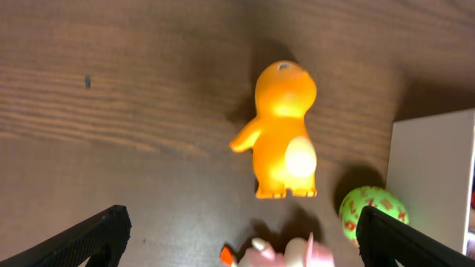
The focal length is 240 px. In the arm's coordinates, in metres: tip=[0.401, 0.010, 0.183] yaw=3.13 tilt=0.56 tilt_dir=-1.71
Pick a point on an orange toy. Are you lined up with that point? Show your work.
Orange toy: pixel (274, 134)
Spot straight below the gripper: (224, 178)
Offset right in the picture ~ 0.046 m
Offset up in the picture ~ 0.048 m
Picture right, in the arm's axes = (cos(yaw), sin(yaw)) = (cos(3.13), sin(3.13)) = (-1.000, 0.012)
Picture up, in the arm's axes = (-sin(yaw), cos(yaw)) = (-0.012, -1.000)
Move = offset right * picture right + offset up * picture up = 0.046 * (-1.000, 0.012) + 0.048 * (-0.012, -1.000) = (-0.047, -0.047) m
New position = tip + move = (0.401, 0.010) + (-0.047, -0.047) = (0.354, -0.037) m
Distance to move = sqrt((-0.047)**2 + (-0.047)**2) = 0.066 m
Lined up (within 0.02 m)? 0.066 >= 0.02, so no
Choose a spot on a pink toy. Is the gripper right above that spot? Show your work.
Pink toy: pixel (307, 254)
Spot straight below the gripper: (224, 178)
Offset right in the picture ~ 0.082 m
Offset up in the picture ~ -0.071 m
Picture right, in the arm's axes = (cos(yaw), sin(yaw)) = (cos(3.13), sin(3.13)) = (-1.000, 0.012)
Picture up, in the arm's axes = (-sin(yaw), cos(yaw)) = (-0.012, -1.000)
Move = offset right * picture right + offset up * picture up = 0.082 * (-1.000, 0.012) + (-0.071) * (-0.012, -1.000) = (-0.081, 0.072) m
New position = tip + move = (0.401, 0.010) + (-0.081, 0.072) = (0.320, 0.082) m
Distance to move = sqrt((-0.081)**2 + 0.072**2) = 0.108 m
Lined up (within 0.02 m)? 0.108 >= 0.02, so no
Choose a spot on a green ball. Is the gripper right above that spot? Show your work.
Green ball: pixel (367, 196)
Spot straight below the gripper: (224, 178)
Offset right in the picture ~ 0.146 m
Offset up in the picture ~ -0.014 m
Picture right, in the arm's axes = (cos(yaw), sin(yaw)) = (cos(3.13), sin(3.13)) = (-1.000, 0.012)
Picture up, in the arm's axes = (-sin(yaw), cos(yaw)) = (-0.012, -1.000)
Move = offset right * picture right + offset up * picture up = 0.146 * (-1.000, 0.012) + (-0.014) * (-0.012, -1.000) = (-0.146, 0.016) m
New position = tip + move = (0.401, 0.010) + (-0.146, 0.016) = (0.255, 0.026) m
Distance to move = sqrt((-0.146)**2 + 0.016**2) = 0.147 m
Lined up (within 0.02 m)? 0.147 >= 0.02, so no
